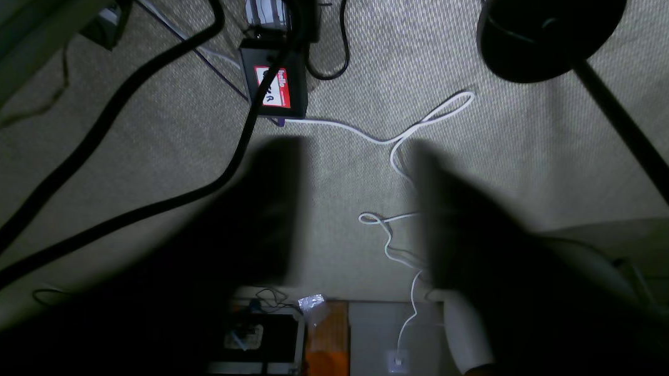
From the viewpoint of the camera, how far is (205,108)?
0.744m

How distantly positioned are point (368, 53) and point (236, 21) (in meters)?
0.233

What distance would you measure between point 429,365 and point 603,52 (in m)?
1.306

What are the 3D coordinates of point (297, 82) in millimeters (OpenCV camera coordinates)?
(-61, -179, 592)

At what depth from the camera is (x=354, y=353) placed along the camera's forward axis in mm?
1437

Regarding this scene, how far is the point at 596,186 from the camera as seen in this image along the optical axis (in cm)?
83.9

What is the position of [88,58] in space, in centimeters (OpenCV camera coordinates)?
(-46.4, -24.5, 67.4)

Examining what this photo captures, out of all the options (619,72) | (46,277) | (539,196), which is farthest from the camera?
(46,277)

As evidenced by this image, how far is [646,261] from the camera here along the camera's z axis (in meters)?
1.101

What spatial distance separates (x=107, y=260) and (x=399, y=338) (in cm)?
117.2

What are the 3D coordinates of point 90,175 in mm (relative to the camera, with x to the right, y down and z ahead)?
(-637, -31, 930)

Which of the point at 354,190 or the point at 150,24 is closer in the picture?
the point at 150,24

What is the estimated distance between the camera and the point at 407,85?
2.154ft

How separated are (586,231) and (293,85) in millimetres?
974

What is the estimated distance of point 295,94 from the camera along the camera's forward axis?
0.599 meters

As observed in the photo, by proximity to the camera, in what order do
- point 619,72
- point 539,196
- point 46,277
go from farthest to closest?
point 46,277, point 539,196, point 619,72

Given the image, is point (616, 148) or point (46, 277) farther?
point (46, 277)

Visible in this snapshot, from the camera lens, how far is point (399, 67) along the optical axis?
2.067ft

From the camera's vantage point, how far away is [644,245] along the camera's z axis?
3.379 ft

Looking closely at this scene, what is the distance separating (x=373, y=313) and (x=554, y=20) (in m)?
1.309

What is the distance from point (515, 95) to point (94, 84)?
84.2 cm

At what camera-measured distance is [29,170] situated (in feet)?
3.036
